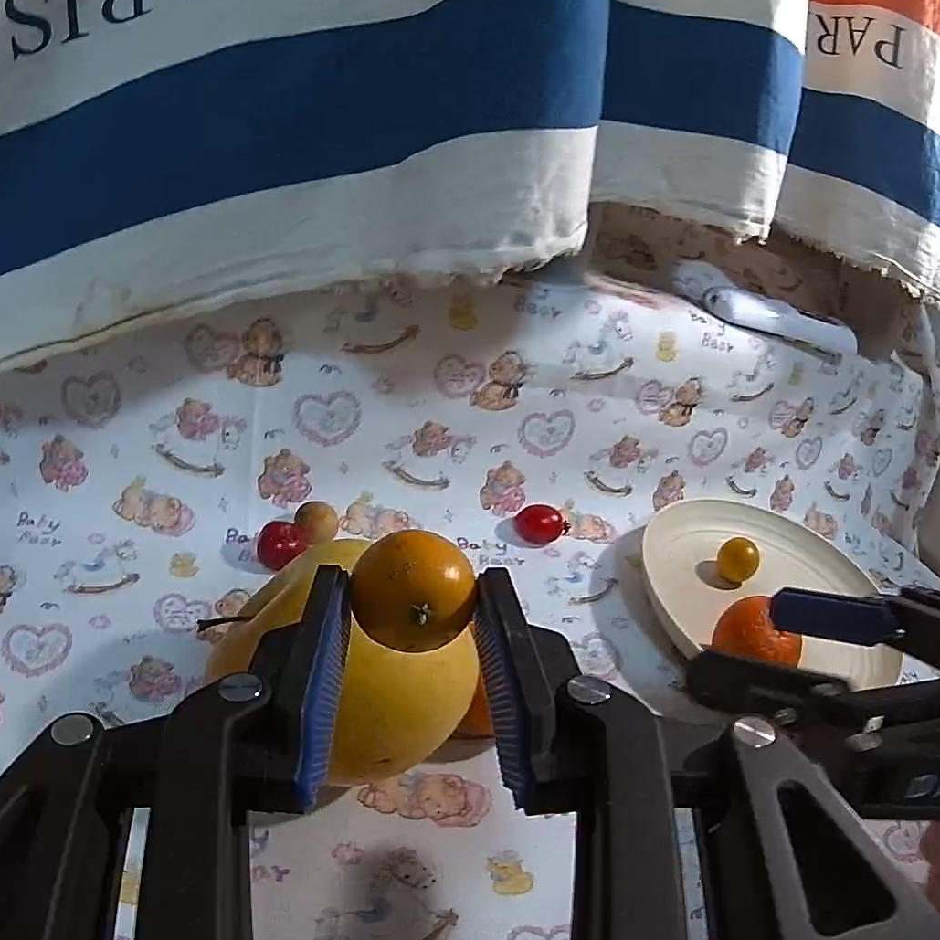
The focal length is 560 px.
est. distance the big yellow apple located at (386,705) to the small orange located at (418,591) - 5.9 cm.
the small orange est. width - 2.6 cm.
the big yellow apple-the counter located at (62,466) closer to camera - The big yellow apple.
